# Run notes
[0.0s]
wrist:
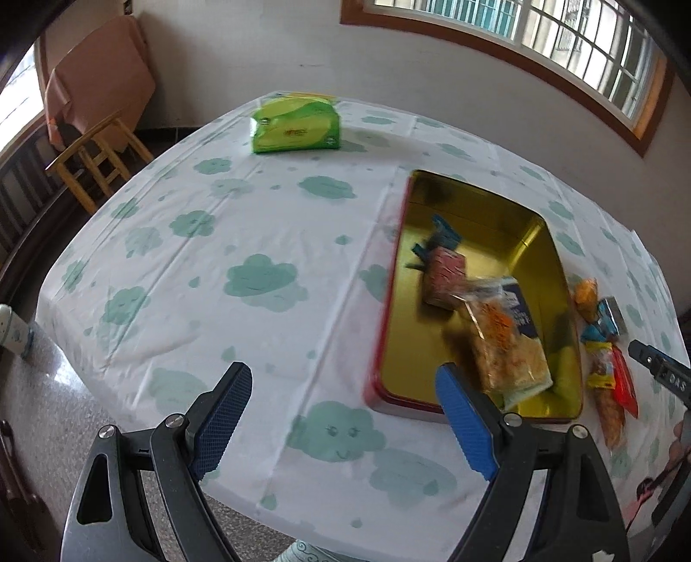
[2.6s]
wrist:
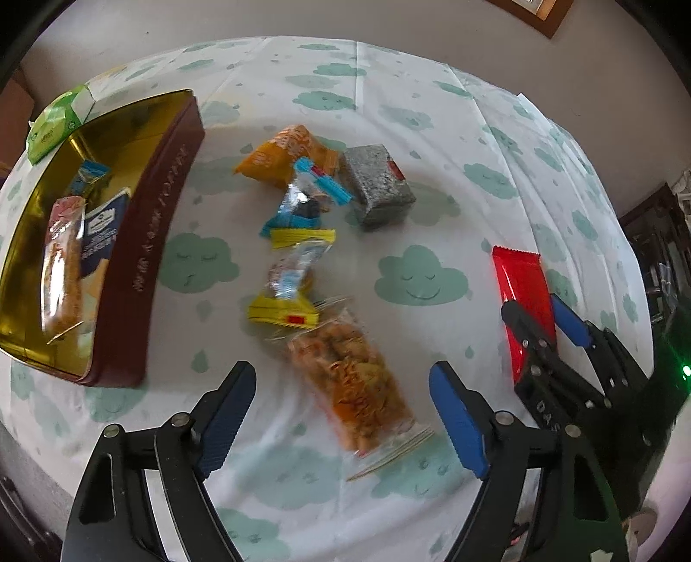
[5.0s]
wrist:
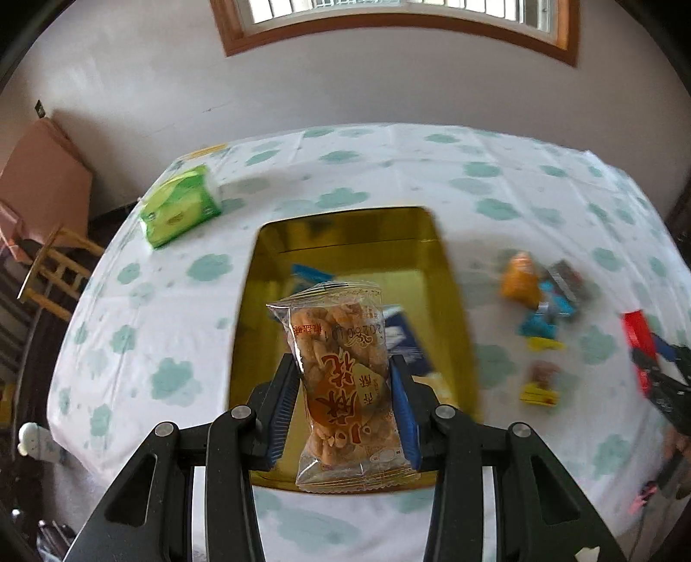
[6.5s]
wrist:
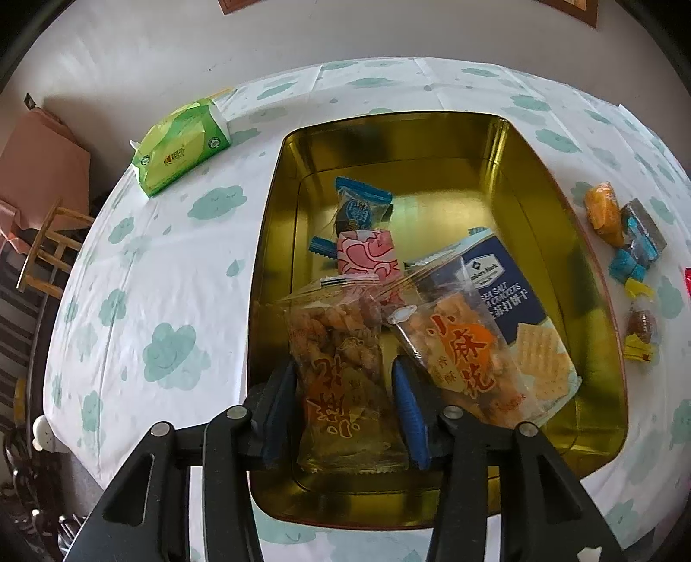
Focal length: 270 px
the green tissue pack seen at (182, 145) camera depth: 0.241 meters.
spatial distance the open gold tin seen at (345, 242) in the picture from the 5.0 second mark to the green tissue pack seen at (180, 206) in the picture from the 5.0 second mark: 0.260 meters.
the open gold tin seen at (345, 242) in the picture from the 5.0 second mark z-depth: 0.287 meters.
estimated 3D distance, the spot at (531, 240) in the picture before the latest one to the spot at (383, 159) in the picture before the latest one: 0.254 meters.
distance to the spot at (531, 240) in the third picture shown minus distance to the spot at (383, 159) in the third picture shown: -0.117 meters.
